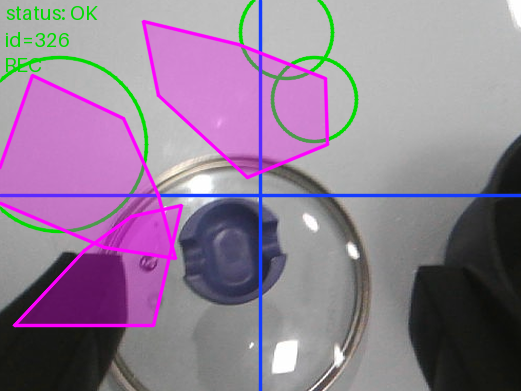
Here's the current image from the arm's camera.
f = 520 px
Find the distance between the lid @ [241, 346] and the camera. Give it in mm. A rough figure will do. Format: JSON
{"estimate_mm": 314}

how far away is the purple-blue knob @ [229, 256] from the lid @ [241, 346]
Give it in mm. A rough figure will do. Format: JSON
{"estimate_mm": 67}

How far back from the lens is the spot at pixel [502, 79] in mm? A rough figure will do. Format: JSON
{"estimate_mm": 417}

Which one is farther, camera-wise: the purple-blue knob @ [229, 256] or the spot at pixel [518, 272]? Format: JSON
{"estimate": "spot at pixel [518, 272]"}

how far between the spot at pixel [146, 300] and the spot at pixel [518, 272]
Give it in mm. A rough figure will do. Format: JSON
{"estimate_mm": 239}

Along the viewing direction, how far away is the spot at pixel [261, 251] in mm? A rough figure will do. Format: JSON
{"estimate_mm": 280}

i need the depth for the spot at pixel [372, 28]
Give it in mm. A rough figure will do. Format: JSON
{"estimate_mm": 435}

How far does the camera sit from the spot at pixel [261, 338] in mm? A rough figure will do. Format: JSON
{"estimate_mm": 317}

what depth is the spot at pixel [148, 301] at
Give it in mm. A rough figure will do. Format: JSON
{"estimate_mm": 323}

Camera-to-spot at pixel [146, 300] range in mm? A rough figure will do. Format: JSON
{"estimate_mm": 324}

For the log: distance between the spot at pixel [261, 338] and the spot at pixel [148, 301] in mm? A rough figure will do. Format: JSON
{"estimate_mm": 73}

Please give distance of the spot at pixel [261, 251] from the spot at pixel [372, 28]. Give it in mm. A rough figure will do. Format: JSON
{"estimate_mm": 250}

